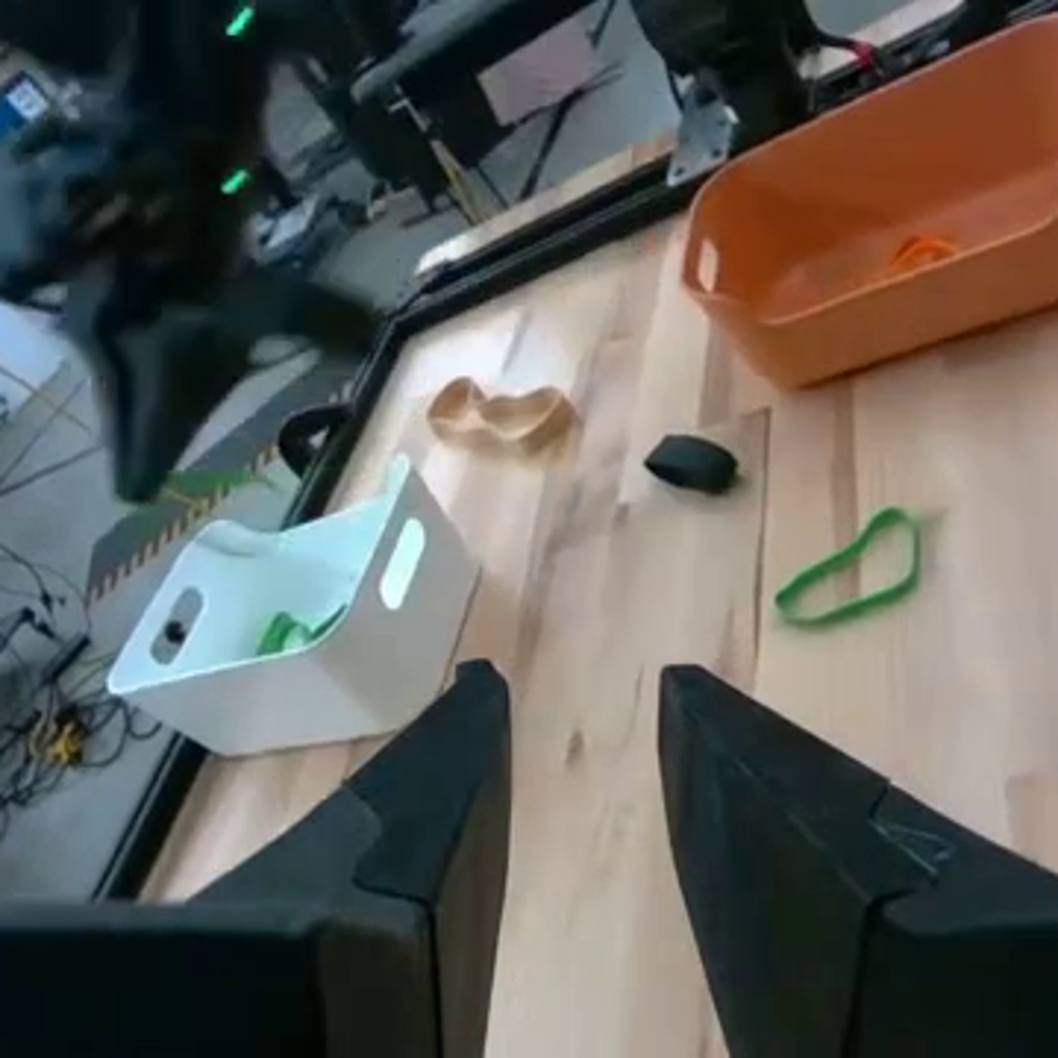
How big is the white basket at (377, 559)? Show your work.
Real size ≈ 21.0 cm
Edges: (117, 693), (474, 565)
Apparent size = sqrt((474 - 117)^2 + (693 - 565)^2) = 379 px
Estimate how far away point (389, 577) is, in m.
0.505
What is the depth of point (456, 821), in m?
0.069
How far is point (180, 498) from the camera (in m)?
3.567
